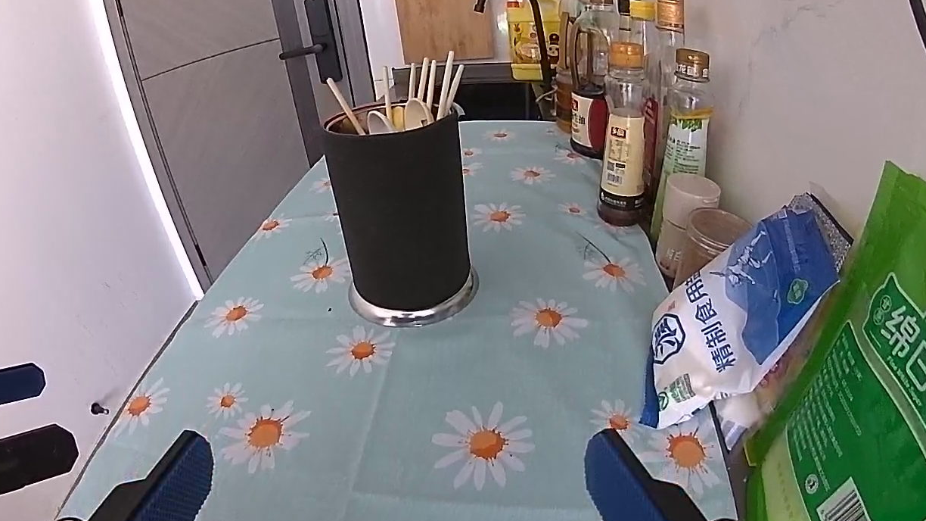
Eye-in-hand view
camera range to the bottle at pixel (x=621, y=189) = 17.5 inches
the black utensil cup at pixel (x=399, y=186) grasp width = 3.9 inches
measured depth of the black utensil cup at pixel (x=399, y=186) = 12.7 inches
